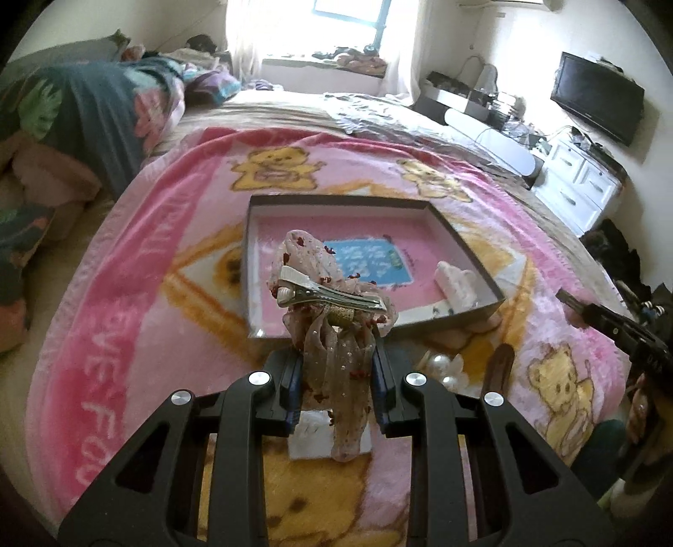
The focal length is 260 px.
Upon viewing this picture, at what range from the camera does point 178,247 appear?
304 millimetres

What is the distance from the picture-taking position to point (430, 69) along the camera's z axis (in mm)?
2159

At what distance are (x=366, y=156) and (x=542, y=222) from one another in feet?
1.958

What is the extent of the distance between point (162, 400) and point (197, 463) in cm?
17.3

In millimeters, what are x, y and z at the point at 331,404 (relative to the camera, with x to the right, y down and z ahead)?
(-2, 52, 89)

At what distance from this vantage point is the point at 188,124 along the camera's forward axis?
2.298 feet

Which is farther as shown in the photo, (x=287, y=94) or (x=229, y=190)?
(x=287, y=94)

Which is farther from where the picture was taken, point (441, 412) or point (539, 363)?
point (539, 363)

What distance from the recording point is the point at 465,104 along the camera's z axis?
1.745m

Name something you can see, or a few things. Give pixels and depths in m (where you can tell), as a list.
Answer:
- shallow pink-lined box [253,261]
- white clip [456,283]: 0.296 m
- brown hair clip [499,370]: 0.233 m
- pink bear blanket [147,274]: 0.264 m

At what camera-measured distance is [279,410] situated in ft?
0.222

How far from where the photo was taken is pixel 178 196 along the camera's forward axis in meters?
0.378

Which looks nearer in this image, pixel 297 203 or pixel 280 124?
pixel 297 203

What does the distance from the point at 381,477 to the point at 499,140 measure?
2137 millimetres

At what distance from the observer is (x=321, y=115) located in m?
0.908

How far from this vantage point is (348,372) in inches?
3.59

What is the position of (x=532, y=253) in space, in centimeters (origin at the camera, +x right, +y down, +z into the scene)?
(43.4, -3.3, 45.1)

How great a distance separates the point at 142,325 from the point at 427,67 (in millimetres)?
3259
